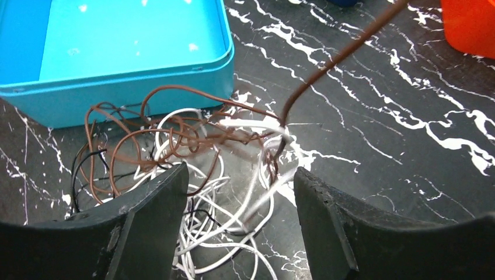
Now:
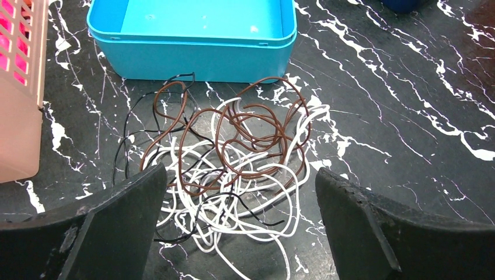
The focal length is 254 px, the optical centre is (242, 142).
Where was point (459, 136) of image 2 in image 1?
[424, 128]
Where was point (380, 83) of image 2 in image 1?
[336, 85]
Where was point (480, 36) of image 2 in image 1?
[427, 19]
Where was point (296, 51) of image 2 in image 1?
[243, 64]
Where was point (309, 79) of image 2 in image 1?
[260, 93]
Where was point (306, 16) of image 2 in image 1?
[248, 24]
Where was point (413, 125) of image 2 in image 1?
[377, 124]
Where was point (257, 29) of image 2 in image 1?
[196, 47]
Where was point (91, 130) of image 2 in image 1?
[15, 198]
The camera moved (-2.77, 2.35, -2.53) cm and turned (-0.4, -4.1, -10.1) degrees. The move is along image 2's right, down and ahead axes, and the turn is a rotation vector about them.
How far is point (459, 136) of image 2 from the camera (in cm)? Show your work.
Match in image 1: (424, 128)
Lens distortion: small
With the camera's turn undone = (424, 128) rotated by (0.4, 4.1, 10.1) degrees = (453, 161)
Shift in y = 161 - 136 = 25 px
Pixels from centre = 161 - 142 = 19 px
Depth = (focal length × move down - pixels from centre × move ahead) / shift = (254 × 2.35 - 19 × (-2.53)) / 25 = (596.9 - (-48.07)) / 25 = 644.97 / 25 = 25.8 cm
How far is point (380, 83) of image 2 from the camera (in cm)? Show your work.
Match in image 1: (336, 85)
Lens distortion: small
With the camera's turn undone = (336, 85) rotated by (0.4, 4.1, 10.1) degrees = (366, 101)
Shift in y = 101 - 83 = 18 px
Pixels from centre = 101 - 142 = -41 px
Depth = (focal length × move down - pixels from centre × move ahead) / shift = (254 × 2.35 - (-41) × (-2.53)) / 18 = (596.9 - 103.73) / 18 = 493.17 / 18 = 27.4 cm
